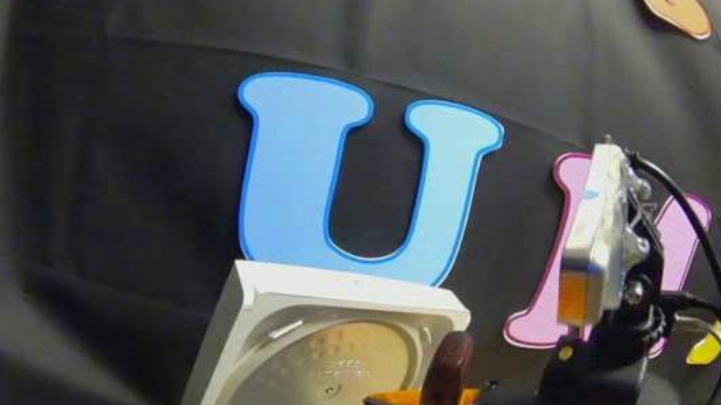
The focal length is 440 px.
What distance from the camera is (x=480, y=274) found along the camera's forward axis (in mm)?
574

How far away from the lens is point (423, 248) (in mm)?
561

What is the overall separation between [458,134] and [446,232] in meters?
0.142

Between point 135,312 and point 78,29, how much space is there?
0.493m

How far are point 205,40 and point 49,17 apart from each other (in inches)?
10.54

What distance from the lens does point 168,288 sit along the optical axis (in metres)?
0.538

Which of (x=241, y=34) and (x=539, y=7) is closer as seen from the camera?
(x=241, y=34)

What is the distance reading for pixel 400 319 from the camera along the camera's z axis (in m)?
0.347

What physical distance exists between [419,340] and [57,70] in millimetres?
615

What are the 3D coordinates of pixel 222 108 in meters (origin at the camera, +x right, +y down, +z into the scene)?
(-0.167, -0.139, 0.522)

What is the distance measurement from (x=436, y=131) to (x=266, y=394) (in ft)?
1.322

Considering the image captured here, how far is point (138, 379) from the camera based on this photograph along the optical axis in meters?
0.573

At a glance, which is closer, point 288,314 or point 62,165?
point 288,314

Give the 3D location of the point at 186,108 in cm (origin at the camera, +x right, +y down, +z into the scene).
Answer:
(-21.6, -14.3, 51.7)

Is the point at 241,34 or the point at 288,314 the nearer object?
the point at 288,314

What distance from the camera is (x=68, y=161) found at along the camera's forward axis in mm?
506

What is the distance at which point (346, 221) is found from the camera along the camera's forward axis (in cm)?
55.0

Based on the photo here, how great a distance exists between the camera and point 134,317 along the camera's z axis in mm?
540

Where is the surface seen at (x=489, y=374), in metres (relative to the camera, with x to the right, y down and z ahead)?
(0.213, 0.276, 0.594)

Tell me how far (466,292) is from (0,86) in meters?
0.765

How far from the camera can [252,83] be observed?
52.2cm
